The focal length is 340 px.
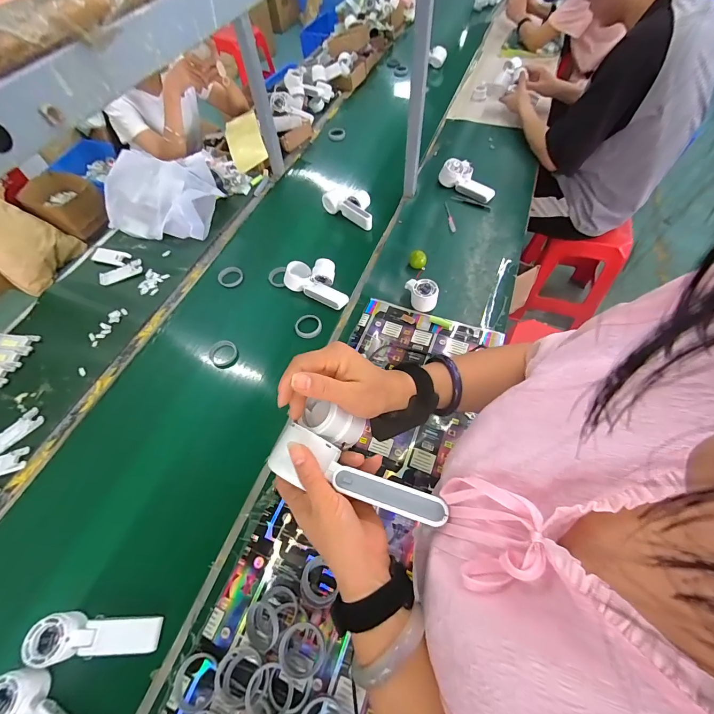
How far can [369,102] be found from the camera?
56.35 inches

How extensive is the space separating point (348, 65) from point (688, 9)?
104.3 cm

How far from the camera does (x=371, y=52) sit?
1451mm

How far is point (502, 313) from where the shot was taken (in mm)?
759

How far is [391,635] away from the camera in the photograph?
0.266 m

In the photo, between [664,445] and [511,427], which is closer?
[664,445]

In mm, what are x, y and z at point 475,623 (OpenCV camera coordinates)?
(74, 165, 212)

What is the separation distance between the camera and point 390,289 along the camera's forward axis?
836 mm

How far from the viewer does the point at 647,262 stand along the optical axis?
6.217ft

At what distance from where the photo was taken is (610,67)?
0.820 m

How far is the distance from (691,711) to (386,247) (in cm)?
87.3

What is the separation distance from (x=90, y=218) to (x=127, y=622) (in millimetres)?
2331

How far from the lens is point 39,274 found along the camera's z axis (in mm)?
1882

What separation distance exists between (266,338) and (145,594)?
0.506 meters

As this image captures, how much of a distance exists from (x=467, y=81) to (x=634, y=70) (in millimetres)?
659

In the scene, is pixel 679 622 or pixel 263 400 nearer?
pixel 679 622

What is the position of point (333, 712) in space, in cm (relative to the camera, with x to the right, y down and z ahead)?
(-3.1, 47.5, 46.0)

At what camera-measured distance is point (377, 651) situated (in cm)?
26.3

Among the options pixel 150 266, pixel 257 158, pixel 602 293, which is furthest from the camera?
pixel 602 293

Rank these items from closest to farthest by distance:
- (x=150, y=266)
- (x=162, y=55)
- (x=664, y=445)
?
1. (x=664, y=445)
2. (x=162, y=55)
3. (x=150, y=266)

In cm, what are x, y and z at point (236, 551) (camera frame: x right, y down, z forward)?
(-19.2, 31.1, 55.3)

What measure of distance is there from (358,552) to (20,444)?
0.750 m
